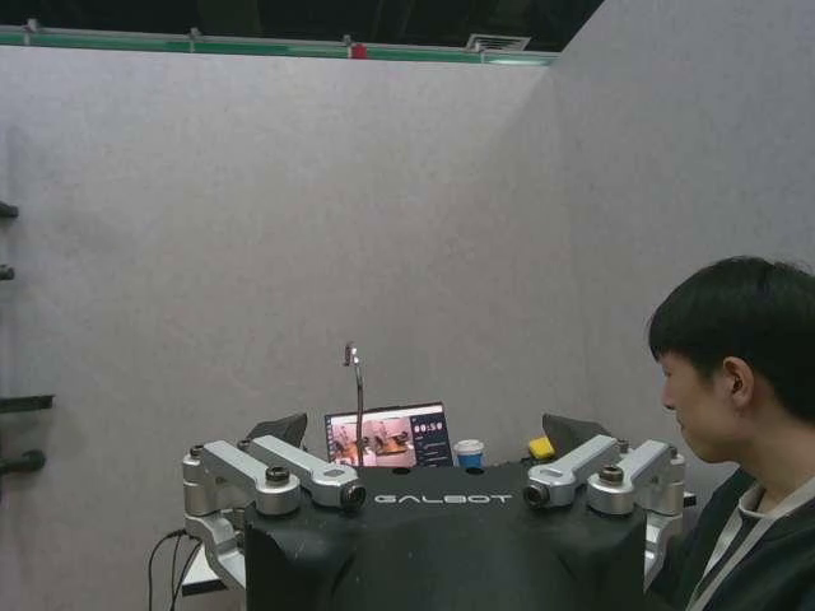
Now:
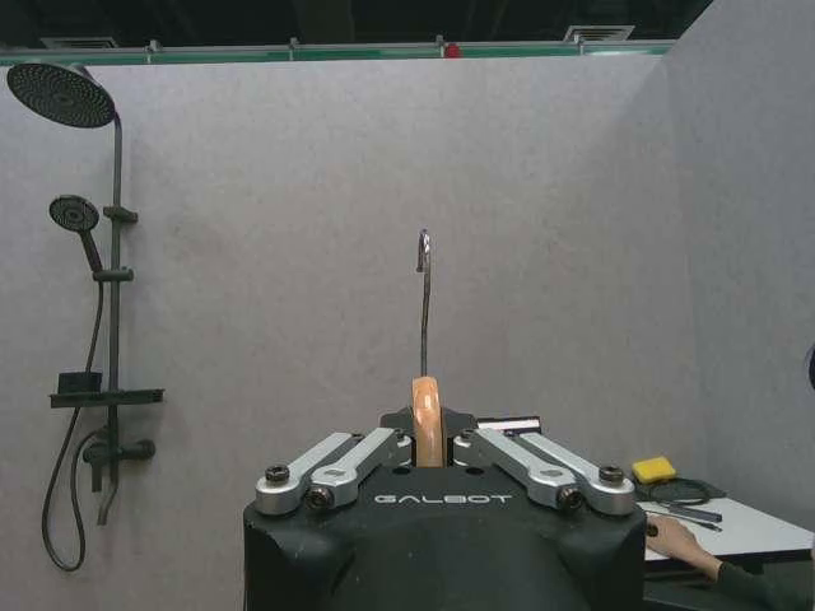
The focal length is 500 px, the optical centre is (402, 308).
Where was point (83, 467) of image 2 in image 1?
out of view
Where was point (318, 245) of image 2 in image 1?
[223, 241]
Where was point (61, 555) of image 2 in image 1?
out of view
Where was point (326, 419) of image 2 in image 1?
[234, 417]
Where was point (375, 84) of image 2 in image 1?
[278, 81]
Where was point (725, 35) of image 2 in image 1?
[597, 53]
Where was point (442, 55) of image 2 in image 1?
[348, 55]
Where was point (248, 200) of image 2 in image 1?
[146, 195]
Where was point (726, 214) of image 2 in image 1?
[603, 213]
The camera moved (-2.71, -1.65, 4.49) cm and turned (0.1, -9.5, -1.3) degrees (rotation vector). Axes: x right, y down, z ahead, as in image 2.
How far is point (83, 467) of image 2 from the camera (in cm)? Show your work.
In image 1: out of view, so can't triangulate
Estimated depth ≈ 146.3 cm
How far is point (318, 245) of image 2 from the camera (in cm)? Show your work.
In image 1: (223, 241)
Lens distortion: small
Corrected for the turn = (223, 241) rotated by (-0.1, 9.5, 1.3) degrees = (314, 242)
Disparity in x = 314 − 318 = -4 px, too small to triangulate
Estimated depth ≈ 157.8 cm
